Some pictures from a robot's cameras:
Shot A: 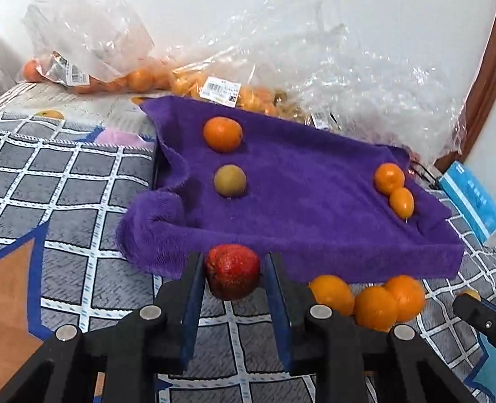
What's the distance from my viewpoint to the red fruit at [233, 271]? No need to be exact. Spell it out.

Eleven centimetres

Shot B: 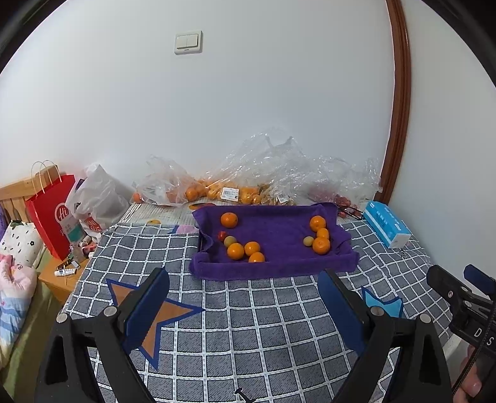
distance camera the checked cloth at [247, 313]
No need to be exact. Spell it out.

Twenty-seven centimetres

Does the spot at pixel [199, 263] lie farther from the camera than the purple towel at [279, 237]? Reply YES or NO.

NO

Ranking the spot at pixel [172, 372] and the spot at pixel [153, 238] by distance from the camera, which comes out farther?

The spot at pixel [153, 238]

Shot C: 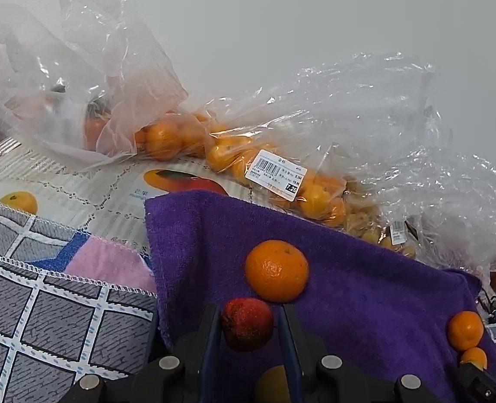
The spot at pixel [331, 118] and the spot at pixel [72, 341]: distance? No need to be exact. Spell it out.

Thirty centimetres

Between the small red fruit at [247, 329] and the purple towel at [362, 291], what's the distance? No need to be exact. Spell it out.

Fifteen centimetres

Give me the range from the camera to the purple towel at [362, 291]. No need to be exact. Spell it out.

Twenty centimetres

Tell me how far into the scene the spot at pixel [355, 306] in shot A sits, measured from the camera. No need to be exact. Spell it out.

Eighteen centimetres

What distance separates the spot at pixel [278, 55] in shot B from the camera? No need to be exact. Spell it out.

Forty-nine centimetres

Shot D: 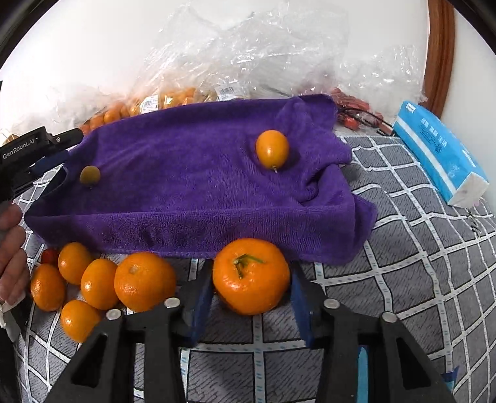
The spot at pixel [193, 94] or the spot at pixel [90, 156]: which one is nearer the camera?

The spot at pixel [90, 156]

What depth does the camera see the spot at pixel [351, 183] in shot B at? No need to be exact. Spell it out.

Sixty-two centimetres

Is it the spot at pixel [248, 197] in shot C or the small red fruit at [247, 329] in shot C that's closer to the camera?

The small red fruit at [247, 329] in shot C

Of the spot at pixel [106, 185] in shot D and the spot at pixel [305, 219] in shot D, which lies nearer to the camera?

The spot at pixel [305, 219] in shot D

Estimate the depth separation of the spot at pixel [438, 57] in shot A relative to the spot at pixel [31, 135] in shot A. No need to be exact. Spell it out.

Twenty-six centimetres

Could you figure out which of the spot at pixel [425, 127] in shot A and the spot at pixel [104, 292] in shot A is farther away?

The spot at pixel [425, 127] in shot A

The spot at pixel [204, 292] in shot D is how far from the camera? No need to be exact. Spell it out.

Eight centimetres

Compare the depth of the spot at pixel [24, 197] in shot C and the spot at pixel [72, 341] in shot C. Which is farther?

The spot at pixel [24, 197] in shot C

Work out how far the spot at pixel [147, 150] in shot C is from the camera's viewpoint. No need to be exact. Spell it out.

Twenty-six centimetres

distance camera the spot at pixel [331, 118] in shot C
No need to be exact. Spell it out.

Twenty-eight centimetres

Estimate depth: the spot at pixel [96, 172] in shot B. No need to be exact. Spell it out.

Forty-eight centimetres

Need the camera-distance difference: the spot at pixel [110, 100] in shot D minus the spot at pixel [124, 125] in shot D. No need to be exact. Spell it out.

Eight centimetres

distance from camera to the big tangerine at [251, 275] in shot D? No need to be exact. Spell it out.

Nine centimetres

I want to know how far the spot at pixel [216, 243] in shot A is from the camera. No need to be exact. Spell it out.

Fifteen centimetres

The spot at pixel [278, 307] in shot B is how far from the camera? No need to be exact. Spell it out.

Twenty-nine centimetres

